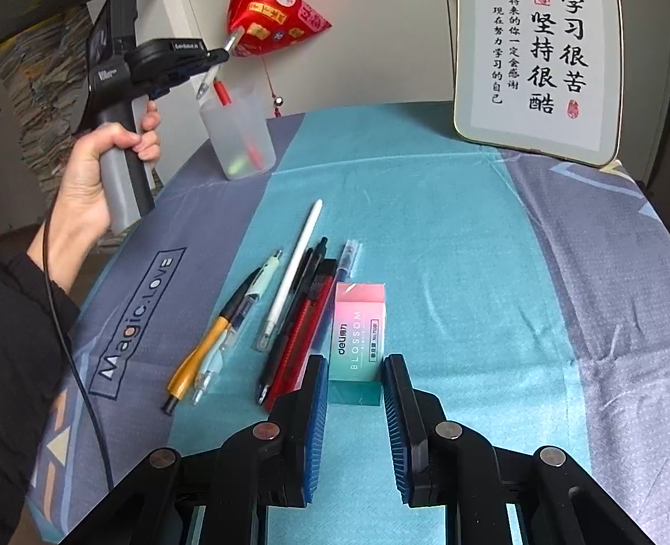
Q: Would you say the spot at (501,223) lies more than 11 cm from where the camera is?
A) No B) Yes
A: B
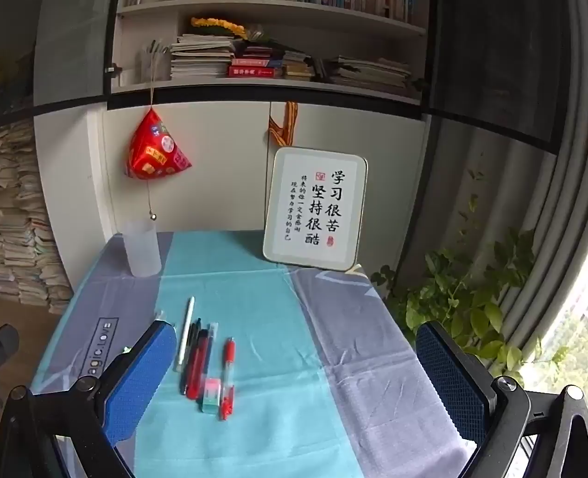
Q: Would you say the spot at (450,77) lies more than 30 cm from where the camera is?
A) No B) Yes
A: B
